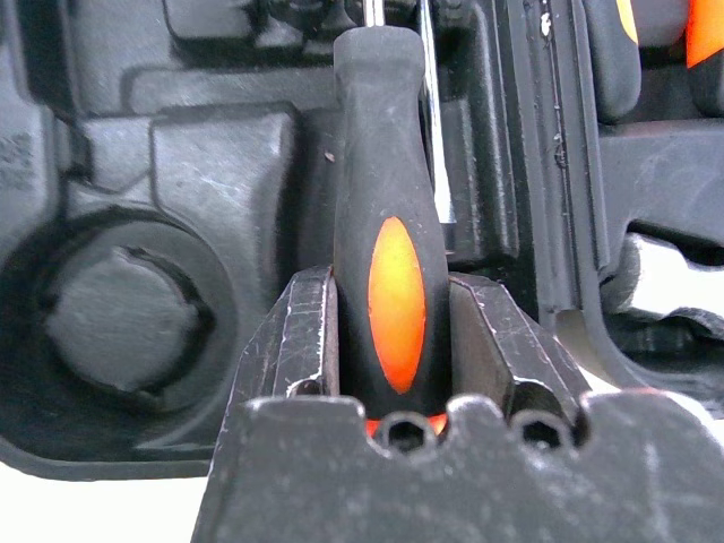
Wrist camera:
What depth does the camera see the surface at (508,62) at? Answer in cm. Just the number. 11.3
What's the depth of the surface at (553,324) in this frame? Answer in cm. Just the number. 10.9
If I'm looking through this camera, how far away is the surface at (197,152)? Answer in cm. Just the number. 10.4
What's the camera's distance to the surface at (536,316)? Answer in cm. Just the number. 11.0
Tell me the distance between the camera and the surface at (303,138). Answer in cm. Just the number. 11.3
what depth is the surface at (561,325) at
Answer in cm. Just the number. 11.3
